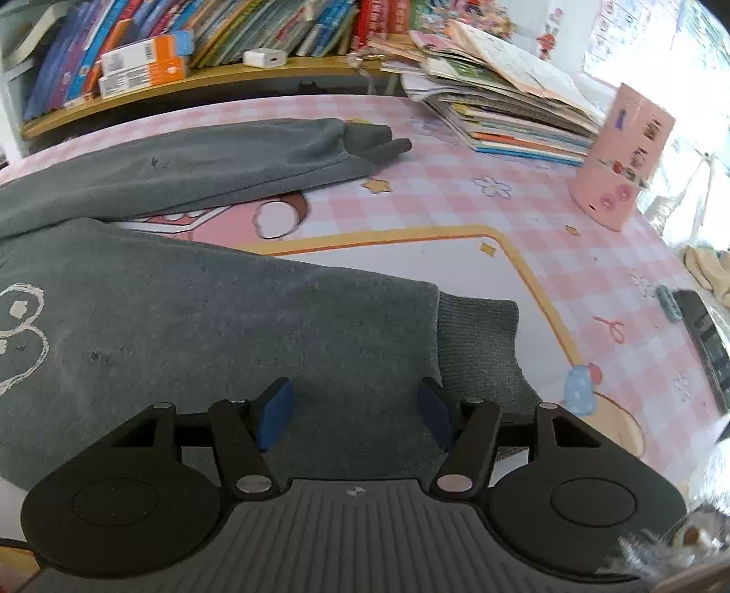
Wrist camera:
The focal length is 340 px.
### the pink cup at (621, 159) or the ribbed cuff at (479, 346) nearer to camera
the ribbed cuff

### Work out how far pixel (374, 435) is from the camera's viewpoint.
about 13.7 cm

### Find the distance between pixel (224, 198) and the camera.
about 25.3 cm

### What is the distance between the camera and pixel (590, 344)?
about 20.4 cm

